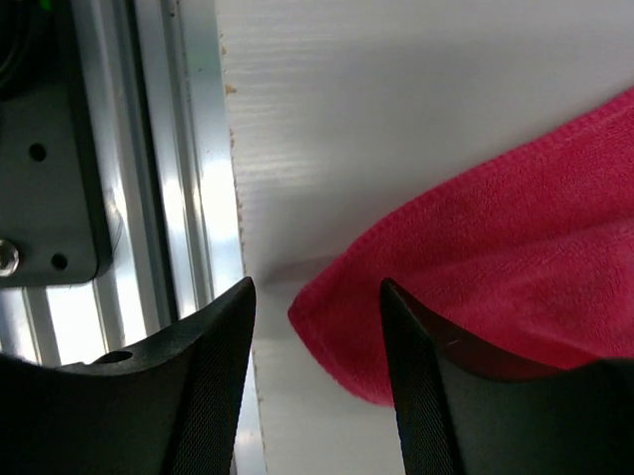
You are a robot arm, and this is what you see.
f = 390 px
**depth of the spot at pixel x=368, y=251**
6.0 inches

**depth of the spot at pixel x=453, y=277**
6.0 inches

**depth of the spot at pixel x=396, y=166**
6.0 inches

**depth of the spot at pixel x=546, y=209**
5.9 inches

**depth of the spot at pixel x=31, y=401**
1.5 inches

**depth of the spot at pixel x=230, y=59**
5.8 inches

